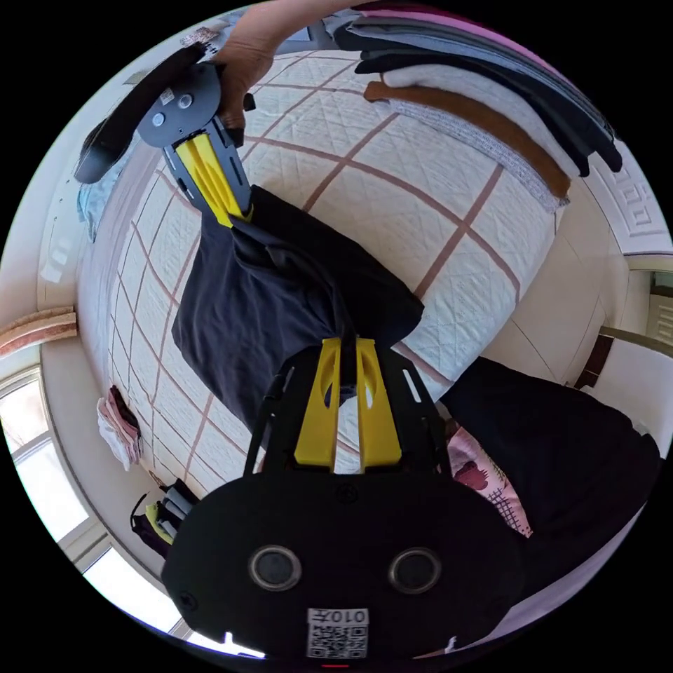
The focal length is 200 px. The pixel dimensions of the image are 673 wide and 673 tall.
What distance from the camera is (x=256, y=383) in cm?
28.4

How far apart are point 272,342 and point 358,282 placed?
13.9cm

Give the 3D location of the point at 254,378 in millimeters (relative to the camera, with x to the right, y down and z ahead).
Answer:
(-128, 55, 282)

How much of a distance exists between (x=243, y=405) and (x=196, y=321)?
6.43 inches

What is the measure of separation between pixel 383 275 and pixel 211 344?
0.944 ft

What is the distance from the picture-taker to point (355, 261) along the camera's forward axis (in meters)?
0.22

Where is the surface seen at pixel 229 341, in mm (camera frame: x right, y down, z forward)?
(-169, -3, 278)

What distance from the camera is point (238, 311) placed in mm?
259

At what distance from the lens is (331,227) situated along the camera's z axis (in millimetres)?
230

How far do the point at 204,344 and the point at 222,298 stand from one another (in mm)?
94

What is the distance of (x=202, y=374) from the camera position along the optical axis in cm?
29.8

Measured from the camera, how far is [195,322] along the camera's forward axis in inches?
11.10

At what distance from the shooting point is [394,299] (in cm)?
21.7

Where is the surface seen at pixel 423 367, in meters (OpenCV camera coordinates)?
(0.107, 0.031, 0.233)

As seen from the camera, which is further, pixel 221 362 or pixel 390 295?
pixel 221 362

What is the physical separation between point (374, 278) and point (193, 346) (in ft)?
1.05

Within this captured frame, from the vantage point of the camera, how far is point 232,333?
27.4 cm

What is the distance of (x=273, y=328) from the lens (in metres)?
0.25

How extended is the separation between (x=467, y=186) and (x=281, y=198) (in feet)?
0.82
